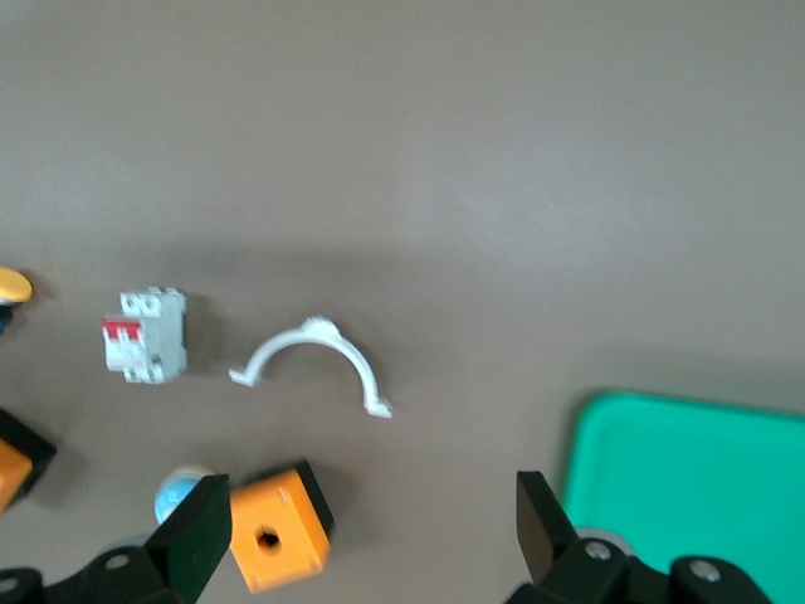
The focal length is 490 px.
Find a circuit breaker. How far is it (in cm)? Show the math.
Location: (144, 339)
Edge pixels: (144, 291), (144, 381)
Apparent span = 381 - 291 = 90 px
Physical span: about 8.1 cm
Depth = focal length * physical span / apparent span = 490 * 8.1 / 90 = 44.1 cm
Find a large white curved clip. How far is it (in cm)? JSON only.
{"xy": [317, 330], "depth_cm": 44.2}
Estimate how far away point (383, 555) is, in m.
0.484
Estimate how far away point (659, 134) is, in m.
0.405
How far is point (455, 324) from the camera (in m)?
0.443
